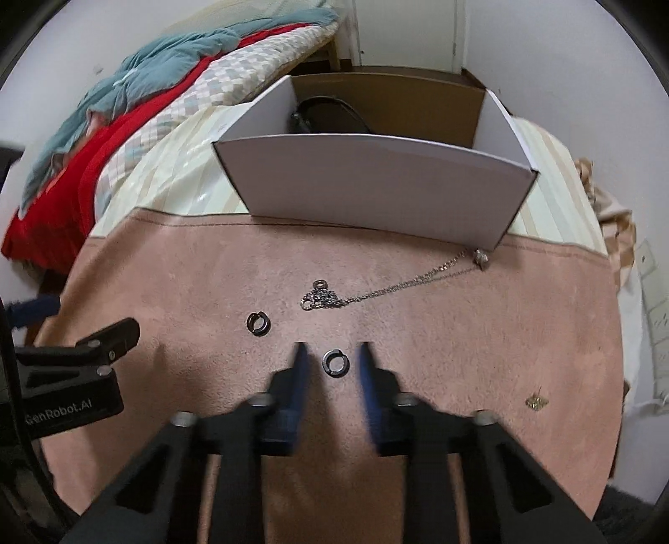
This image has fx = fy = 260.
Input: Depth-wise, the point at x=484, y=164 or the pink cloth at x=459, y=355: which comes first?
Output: the point at x=484, y=164
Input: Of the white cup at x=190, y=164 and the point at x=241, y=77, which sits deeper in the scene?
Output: I can't answer that: there isn't a white cup in the photo.
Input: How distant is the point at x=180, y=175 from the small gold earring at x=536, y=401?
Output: 33.2 centimetres
